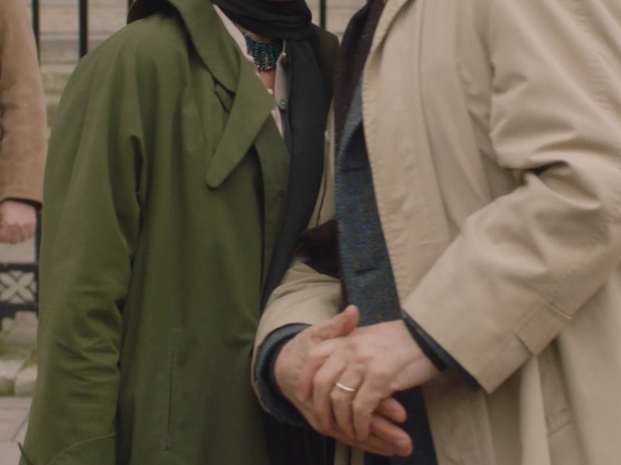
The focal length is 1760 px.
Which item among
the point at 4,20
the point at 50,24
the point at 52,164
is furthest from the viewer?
the point at 50,24

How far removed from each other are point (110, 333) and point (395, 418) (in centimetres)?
44

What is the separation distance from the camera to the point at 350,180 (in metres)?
2.35

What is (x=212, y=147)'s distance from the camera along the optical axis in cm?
245

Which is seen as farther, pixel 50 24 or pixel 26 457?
pixel 50 24

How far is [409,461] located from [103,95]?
66 cm

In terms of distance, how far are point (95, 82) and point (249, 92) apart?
22 centimetres

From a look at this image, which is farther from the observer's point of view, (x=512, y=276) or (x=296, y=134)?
(x=296, y=134)

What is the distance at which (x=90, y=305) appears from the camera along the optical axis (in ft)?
7.86

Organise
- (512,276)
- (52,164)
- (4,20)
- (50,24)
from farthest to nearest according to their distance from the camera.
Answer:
(50,24), (4,20), (52,164), (512,276)

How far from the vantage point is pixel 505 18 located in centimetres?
219

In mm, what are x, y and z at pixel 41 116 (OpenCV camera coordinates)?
(-672, -291, 4416)

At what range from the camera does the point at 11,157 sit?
4.34 meters

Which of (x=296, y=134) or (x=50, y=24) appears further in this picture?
(x=50, y=24)

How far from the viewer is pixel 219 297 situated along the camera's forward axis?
2434 mm

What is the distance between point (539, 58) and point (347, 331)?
0.43 meters

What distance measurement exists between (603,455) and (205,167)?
68 centimetres

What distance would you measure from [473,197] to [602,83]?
0.24 m

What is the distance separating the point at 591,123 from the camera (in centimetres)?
212

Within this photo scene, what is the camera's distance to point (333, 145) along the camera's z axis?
2490mm

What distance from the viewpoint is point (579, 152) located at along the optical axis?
2117 mm

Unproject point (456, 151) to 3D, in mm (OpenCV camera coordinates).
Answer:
(190, -105, 2272)

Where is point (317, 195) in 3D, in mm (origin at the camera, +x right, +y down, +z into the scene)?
(11, -55, 2562)
